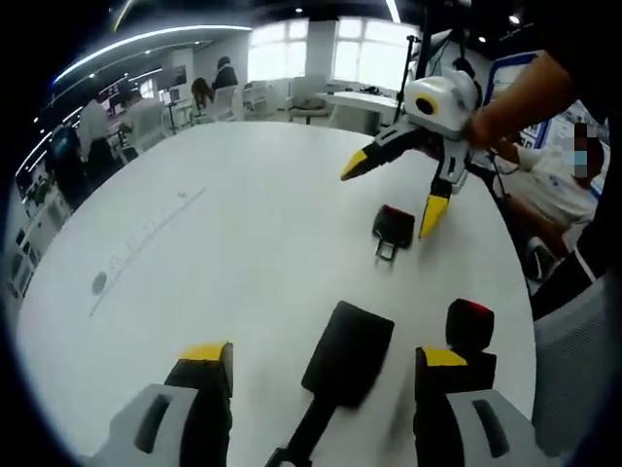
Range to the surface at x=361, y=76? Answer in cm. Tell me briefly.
The depth of the surface at x=361, y=76 is 304.3 centimeters.
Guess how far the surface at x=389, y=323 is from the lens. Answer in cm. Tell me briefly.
Along the camera's viewing axis, the surface at x=389, y=323 is 15.0 centimeters out.
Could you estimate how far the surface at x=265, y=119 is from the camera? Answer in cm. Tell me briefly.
Measured from the camera, the surface at x=265, y=119 is 336.6 centimeters away.
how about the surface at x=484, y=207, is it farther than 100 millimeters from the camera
Yes
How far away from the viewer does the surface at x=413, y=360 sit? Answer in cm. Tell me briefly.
Seen from the camera, the surface at x=413, y=360 lies at a depth of 15.5 centimeters.
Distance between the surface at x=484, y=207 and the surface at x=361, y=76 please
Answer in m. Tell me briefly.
As the crow flies, the surface at x=484, y=207 to the surface at x=361, y=76 is 4.457 meters.
